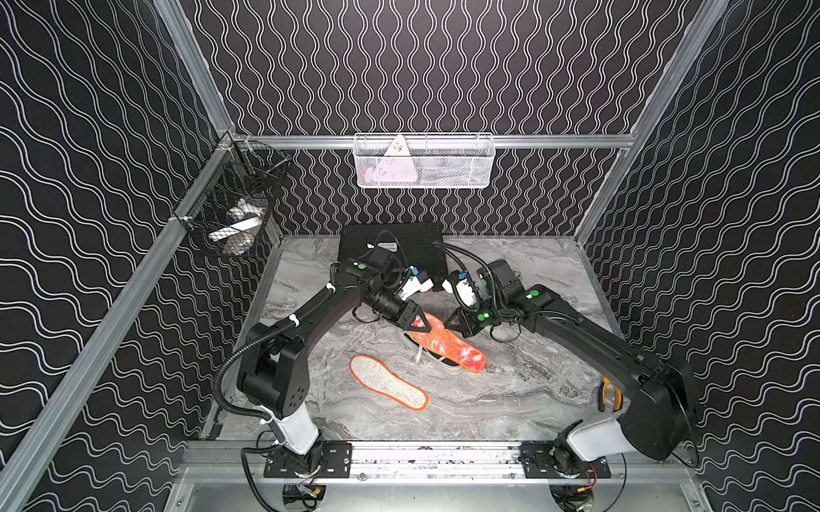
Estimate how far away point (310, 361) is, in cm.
91.9
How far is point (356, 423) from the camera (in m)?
0.82
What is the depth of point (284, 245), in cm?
122.8
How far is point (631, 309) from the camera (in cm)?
98.1
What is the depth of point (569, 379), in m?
0.89
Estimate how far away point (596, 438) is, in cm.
57.5
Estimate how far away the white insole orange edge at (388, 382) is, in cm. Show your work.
Edge pixels: (350, 360), (427, 403)
Real size ≈ 24.5 cm
Size in the image = √((427 - 350)² + (403 - 360)²) = 88 px
Focal length ≈ 320 px
Depth = focal length · real size / size in the image = 320 · 24.5 / 88 = 89.1 cm
